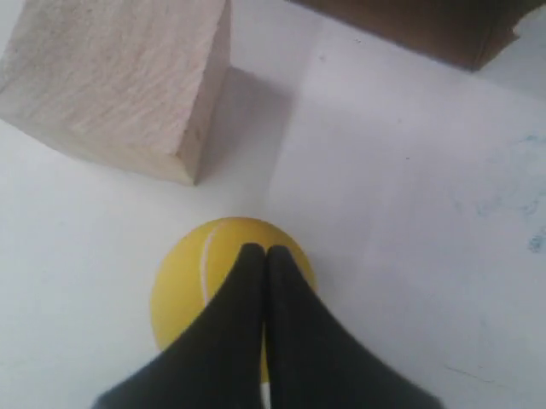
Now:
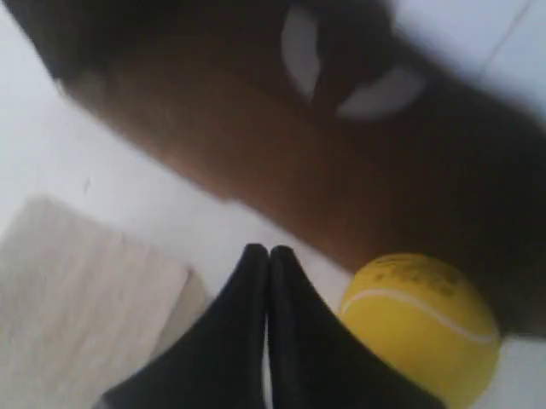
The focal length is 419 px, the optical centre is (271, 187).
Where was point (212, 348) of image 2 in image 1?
on the gripper
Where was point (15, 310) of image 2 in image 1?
[65, 33]
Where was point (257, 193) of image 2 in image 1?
out of view
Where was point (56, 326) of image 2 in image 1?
[109, 42]
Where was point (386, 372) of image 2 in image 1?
on the gripper
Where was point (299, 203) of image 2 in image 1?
out of view
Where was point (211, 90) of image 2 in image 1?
out of view
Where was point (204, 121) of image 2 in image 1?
out of view
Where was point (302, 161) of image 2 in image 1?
out of view
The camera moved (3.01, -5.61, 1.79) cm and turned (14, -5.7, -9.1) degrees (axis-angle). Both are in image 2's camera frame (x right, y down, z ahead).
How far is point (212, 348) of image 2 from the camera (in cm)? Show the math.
Match in image 1: it moves with the camera, so can't triangulate
Depth by eye: about 7.1 cm
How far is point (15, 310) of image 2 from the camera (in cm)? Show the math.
Match in image 1: (65, 33)
Lens distortion: small
Corrected for the turn = (65, 33) rotated by (-14, 5.7, 9.1) degrees = (142, 121)
Disparity in y = 121 - 310 = -189 px
Pixels from centre = 121 - 187 = -66 px
Depth = (focal length * move down - pixels from centre * move ahead) / disparity = (419 * (-5.61) - (-66) * 1.79) / (-189) = (-2350.59 - (-118.14)) / (-189) = -2232.45 / (-189) = 11.8 cm
